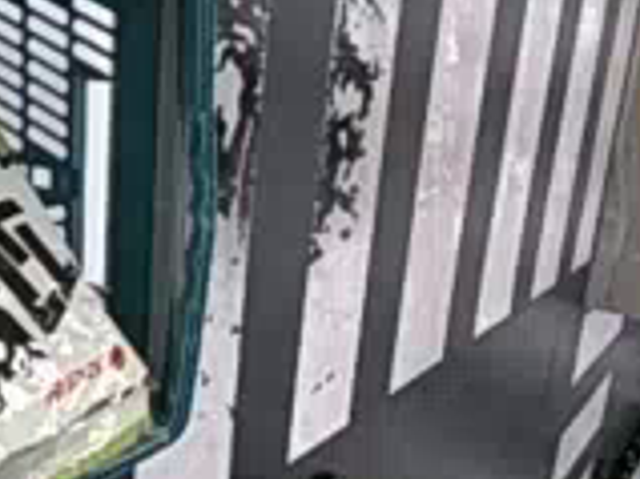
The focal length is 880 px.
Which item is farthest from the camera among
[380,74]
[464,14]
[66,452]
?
[464,14]

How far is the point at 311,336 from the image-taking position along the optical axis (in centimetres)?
257.2

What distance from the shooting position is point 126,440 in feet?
1.088

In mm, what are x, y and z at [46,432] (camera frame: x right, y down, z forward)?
(-93, 66, 286)

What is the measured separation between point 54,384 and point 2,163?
0.085 m

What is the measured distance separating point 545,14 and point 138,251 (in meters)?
3.928

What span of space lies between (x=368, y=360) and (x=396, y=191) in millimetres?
579

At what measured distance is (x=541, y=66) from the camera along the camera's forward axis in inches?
163.21

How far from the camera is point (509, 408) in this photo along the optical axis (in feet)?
16.401

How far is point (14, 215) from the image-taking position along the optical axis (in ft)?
1.001

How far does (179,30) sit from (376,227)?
8.285 ft

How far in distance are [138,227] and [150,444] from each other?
0.290 ft

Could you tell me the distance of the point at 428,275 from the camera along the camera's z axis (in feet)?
11.037

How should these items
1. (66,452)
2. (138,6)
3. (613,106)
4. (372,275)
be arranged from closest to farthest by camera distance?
(66,452) < (138,6) < (372,275) < (613,106)

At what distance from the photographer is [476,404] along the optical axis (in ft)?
14.389

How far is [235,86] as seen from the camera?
6.509ft

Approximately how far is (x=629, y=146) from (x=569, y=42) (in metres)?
2.129

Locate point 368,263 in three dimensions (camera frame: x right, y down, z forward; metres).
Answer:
(0.147, 0.081, 2.828)

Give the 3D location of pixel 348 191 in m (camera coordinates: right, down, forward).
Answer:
(0.075, -0.138, 2.608)

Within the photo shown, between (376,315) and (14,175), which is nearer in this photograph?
(14,175)

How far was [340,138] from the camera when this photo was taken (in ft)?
8.174

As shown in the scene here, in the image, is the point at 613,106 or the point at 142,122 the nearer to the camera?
the point at 142,122
